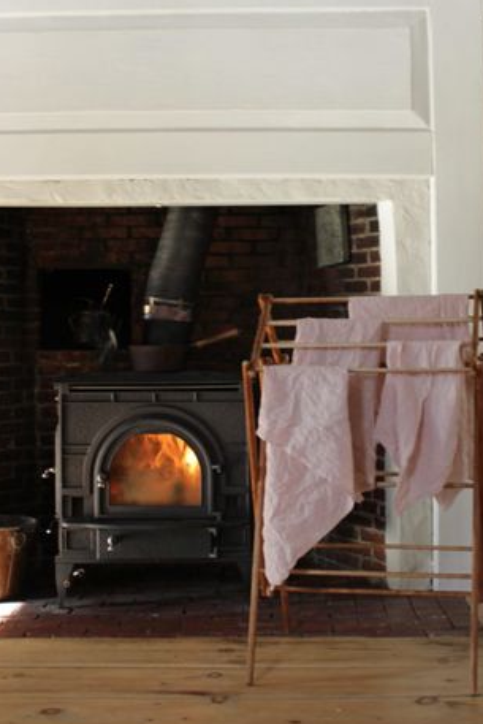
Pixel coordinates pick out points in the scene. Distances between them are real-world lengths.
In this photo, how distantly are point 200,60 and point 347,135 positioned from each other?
593 mm

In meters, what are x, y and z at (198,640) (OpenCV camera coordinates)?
(-0.13, 0.88, 3.63)

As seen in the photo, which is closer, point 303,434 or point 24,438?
point 303,434

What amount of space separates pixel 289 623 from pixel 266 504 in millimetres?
702

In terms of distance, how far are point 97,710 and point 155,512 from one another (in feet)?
3.70

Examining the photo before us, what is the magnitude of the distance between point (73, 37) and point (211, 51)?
1.64 feet

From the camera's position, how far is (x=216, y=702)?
120 inches

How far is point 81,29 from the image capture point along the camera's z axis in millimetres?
4037

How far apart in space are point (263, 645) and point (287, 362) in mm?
881

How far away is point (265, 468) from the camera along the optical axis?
328 cm

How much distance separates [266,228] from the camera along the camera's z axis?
16.3ft

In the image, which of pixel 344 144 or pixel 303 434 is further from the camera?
pixel 344 144

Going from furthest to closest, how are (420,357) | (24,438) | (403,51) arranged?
(24,438) > (403,51) > (420,357)

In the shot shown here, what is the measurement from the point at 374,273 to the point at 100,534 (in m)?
1.40

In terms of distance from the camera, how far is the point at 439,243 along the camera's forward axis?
13.2ft

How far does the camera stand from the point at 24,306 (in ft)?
16.4

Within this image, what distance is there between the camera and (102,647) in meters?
3.58

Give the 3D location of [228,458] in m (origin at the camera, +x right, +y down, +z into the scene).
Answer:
(-0.04, 0.34, 4.04)

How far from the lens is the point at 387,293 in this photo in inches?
162

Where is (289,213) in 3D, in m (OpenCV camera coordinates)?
(0.21, -0.66, 4.97)

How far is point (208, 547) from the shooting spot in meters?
4.04

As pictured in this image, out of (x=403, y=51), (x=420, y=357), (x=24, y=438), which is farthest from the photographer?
(x=24, y=438)

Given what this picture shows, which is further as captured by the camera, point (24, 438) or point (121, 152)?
point (24, 438)
